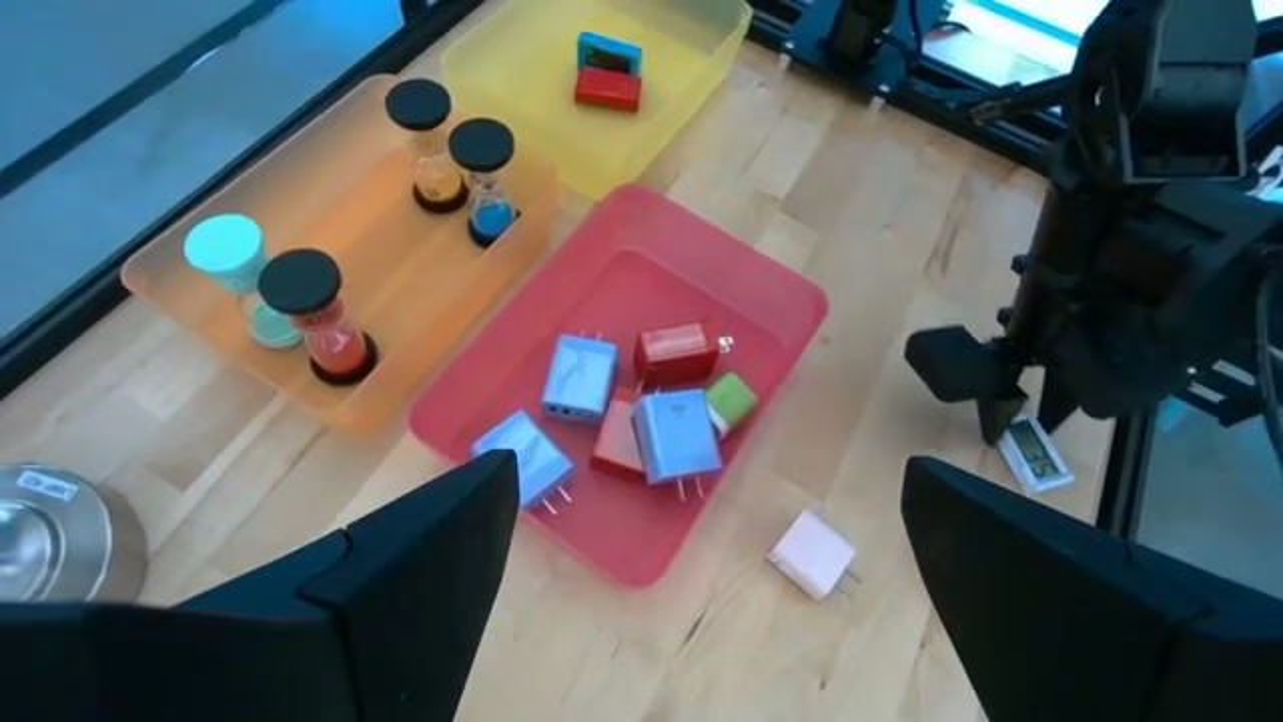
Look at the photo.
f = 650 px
- Quick check: is the blue charger block at (670, 414) narrow enough for fingers that open to 2.7 cm? Write 1 for yes and 0 for no.
- 0
- Relative to the blue charger block at (670, 414), where is the red block at (608, 89) along the camera's left/right, up/down and forward/back axes?
- 5.2 cm left / 29.6 cm up / 18.8 cm forward
